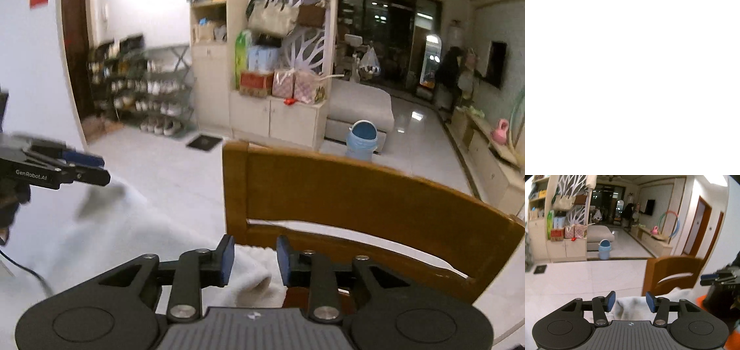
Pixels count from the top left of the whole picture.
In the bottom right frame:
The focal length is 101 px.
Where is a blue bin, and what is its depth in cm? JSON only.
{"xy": [604, 250], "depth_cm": 187.6}
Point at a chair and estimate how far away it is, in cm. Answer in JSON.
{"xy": [671, 272], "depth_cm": 43.0}
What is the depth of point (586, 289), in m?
1.261
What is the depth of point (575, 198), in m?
1.249
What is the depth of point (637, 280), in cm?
165.4
